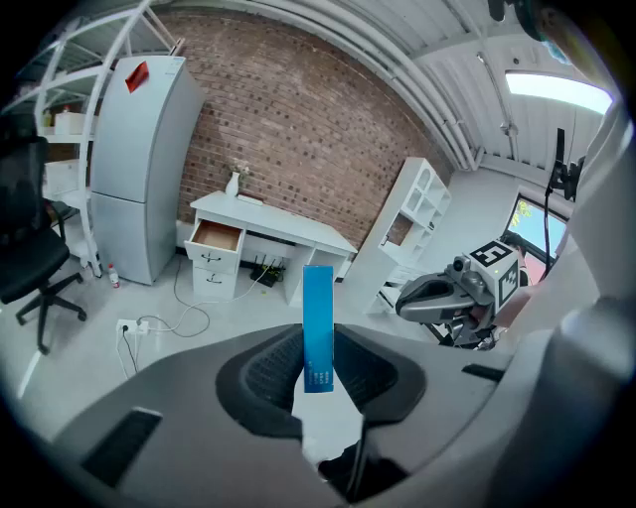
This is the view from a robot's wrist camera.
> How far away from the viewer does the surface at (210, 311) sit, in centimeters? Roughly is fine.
I'd estimate 104 centimeters.
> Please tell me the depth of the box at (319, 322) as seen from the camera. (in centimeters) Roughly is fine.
Roughly 10 centimeters.
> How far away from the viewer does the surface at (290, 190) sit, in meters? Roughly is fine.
Its depth is about 1.50 meters.
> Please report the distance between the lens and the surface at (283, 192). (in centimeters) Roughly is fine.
I'd estimate 149 centimeters.
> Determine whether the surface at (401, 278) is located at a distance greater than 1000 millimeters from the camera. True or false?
true
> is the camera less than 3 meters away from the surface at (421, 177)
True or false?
true
